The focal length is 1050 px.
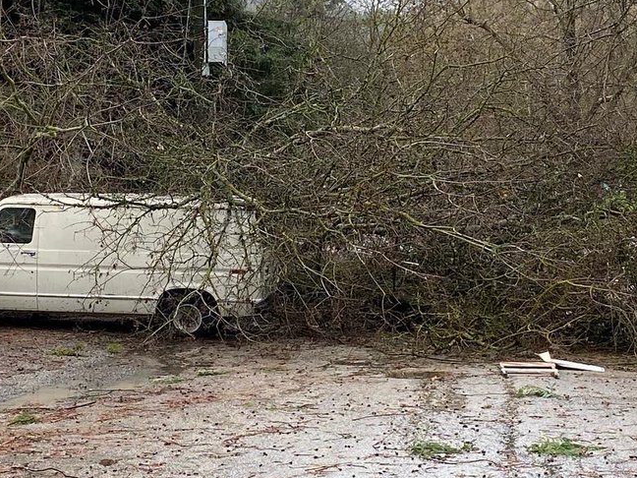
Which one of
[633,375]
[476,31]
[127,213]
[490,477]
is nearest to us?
[490,477]

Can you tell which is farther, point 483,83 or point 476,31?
point 476,31

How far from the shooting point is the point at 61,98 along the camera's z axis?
42.4ft

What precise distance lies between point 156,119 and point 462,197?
13.0 feet

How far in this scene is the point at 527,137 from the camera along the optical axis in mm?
13985

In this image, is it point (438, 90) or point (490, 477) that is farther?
point (438, 90)

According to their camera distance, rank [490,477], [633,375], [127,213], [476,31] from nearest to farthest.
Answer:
[490,477]
[633,375]
[127,213]
[476,31]

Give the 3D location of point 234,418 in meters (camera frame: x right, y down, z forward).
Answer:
(-0.69, 1.48, 8.70)

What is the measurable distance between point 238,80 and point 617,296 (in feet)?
21.7

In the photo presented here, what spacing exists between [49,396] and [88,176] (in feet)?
12.2

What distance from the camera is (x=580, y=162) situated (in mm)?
13669

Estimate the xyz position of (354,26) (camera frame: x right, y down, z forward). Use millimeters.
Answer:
(586, -3466, 17082)

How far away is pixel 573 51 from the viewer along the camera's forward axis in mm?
13888

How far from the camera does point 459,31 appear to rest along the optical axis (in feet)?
57.8

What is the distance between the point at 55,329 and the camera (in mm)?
14405

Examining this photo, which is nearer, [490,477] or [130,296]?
[490,477]

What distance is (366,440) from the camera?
785 centimetres

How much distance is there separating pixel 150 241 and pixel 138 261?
358 millimetres

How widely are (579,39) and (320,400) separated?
444 cm

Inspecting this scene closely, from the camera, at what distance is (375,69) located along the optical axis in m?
13.7

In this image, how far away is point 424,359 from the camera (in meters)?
12.2

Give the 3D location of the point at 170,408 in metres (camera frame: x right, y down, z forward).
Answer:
(-1.28, 1.47, 9.15)

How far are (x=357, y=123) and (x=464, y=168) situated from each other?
1458 mm
